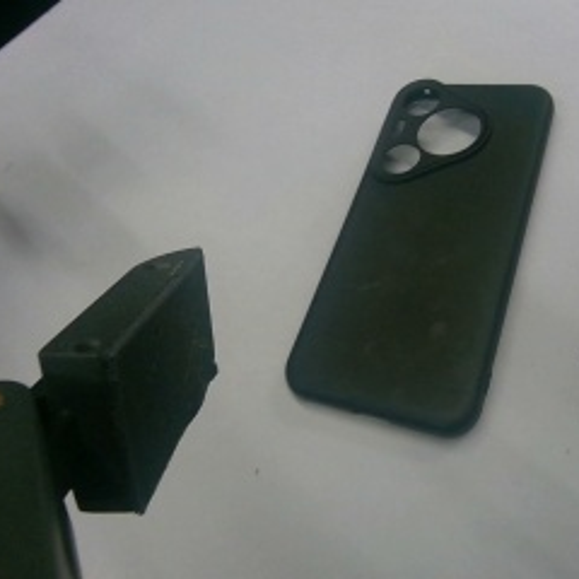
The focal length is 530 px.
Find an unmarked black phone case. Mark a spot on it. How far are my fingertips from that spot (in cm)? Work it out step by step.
Where the fingertips would meet: pixel (407, 319), depth ≈ 11.2 cm
Unmarked black phone case: pixel (396, 343), depth ≈ 19.7 cm
Ahead = object depth − fingertip depth = 19.7 − 11.2 = 8.5 cm
Right of the fingertips ≈ 0.3 cm
Down from the fingertips ≈ 1.4 cm
Straight-line distance = √(ahead² + right² + down²) = √(8.5² + 0.3² + 1.4²) = 8.6 cm
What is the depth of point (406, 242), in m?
0.22
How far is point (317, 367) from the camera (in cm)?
20.2
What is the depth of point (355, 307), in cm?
20.9
